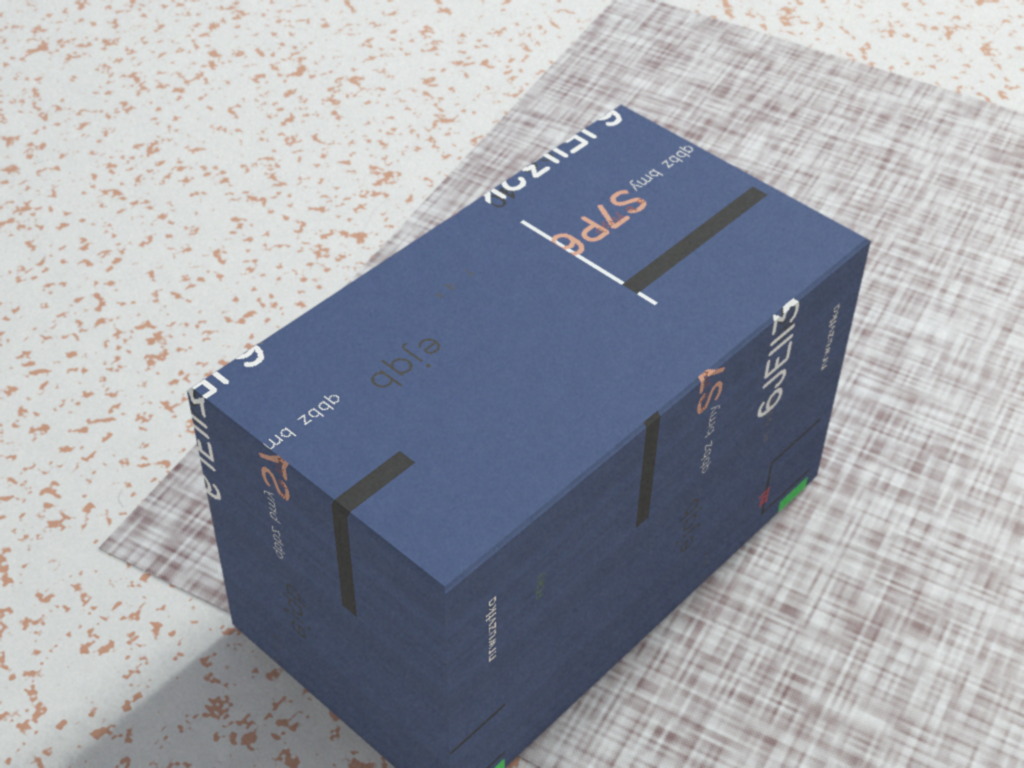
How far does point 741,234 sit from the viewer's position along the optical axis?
31.9 centimetres

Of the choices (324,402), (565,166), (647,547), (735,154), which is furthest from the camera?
(735,154)

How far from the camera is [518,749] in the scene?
1.040ft

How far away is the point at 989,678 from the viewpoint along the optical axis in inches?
13.14

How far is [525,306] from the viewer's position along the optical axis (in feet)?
0.995

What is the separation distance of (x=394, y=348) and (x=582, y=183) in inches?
2.40

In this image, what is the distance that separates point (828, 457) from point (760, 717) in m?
0.075

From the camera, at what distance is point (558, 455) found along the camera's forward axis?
27.7 cm

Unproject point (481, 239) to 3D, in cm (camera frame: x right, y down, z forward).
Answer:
(-0.6, -2.9, 31.7)

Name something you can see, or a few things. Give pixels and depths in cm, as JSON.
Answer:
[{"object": "box", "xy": [525, 438], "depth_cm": 28.0}]

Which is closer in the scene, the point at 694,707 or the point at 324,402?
the point at 324,402

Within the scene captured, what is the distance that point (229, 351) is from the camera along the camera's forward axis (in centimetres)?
39.9

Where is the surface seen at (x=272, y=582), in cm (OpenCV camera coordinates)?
(-4.7, 3.9, 30.9)

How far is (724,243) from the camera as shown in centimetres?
31.7

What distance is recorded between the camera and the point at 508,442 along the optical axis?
27.9 cm

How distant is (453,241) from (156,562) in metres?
0.102

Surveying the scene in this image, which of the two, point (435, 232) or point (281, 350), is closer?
point (281, 350)

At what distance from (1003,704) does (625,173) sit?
135mm
